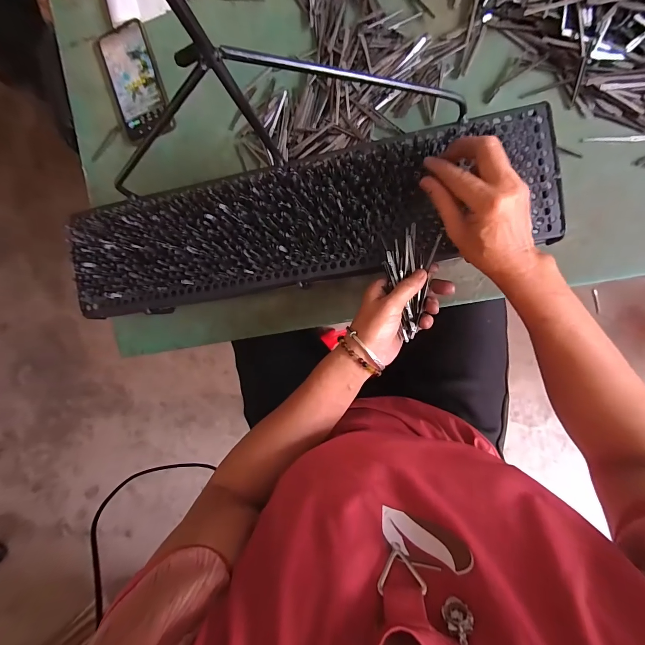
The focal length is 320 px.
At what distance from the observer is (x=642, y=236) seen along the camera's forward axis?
0.376 meters

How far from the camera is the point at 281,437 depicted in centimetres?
33.2

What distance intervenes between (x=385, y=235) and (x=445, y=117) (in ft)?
0.628

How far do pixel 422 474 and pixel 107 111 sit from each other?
2.135 ft

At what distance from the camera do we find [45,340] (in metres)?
1.324

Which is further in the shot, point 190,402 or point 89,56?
point 190,402

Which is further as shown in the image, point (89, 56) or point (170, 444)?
point (170, 444)

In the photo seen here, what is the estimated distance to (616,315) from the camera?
0.918m

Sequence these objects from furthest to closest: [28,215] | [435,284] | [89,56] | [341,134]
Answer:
[28,215], [89,56], [341,134], [435,284]

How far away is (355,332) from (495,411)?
10.84 inches

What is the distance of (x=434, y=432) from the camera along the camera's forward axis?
0.387 meters

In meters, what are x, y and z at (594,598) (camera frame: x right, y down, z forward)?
(0.155, 0.157, 0.176)

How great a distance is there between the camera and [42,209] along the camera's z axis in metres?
1.208

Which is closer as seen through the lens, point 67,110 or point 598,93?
point 598,93

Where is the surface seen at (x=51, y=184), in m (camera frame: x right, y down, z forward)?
(-1.003, -0.513, 1.210)

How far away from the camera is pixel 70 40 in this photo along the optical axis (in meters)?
0.497

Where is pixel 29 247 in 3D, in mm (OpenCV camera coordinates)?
(-1064, -273, 1187)

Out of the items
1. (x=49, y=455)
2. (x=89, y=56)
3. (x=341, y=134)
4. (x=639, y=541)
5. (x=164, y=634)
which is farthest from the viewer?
(x=49, y=455)

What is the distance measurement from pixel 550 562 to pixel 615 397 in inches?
6.51

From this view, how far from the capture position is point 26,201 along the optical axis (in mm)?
1180

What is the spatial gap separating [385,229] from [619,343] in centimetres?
101.1

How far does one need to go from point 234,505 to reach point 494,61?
58.7 centimetres

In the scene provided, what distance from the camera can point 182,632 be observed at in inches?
7.38
